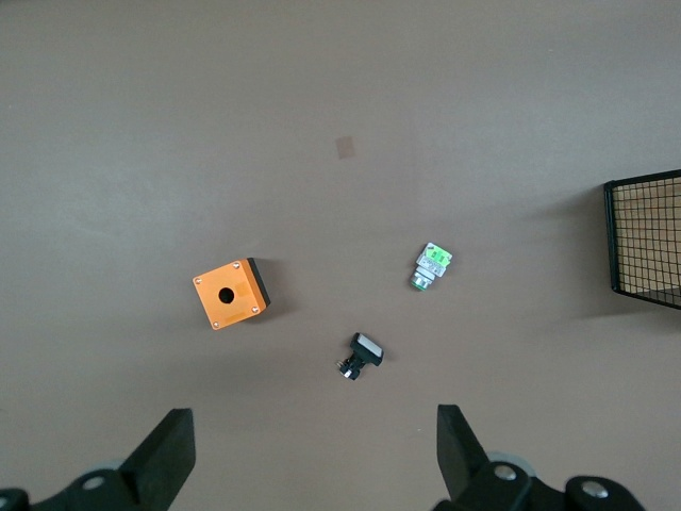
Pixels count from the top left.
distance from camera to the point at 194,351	626 mm
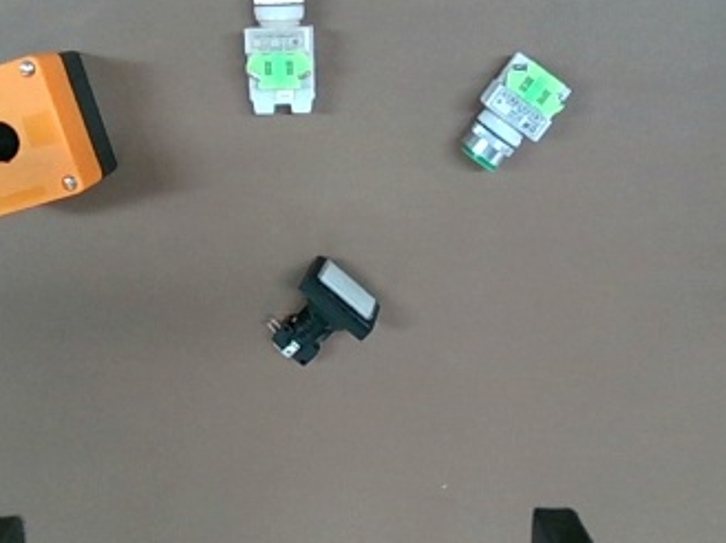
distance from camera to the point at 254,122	504 mm
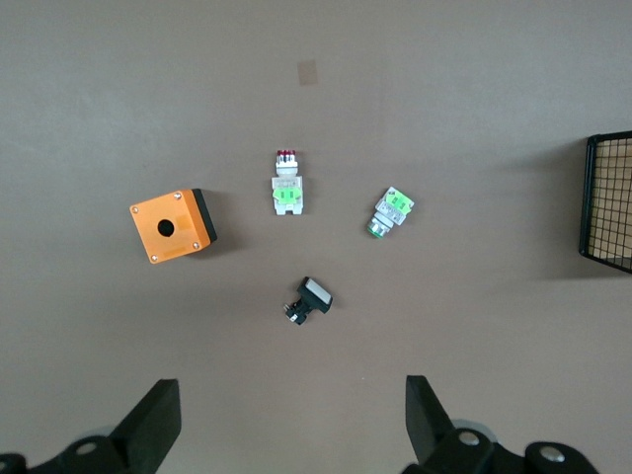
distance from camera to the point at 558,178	496 mm
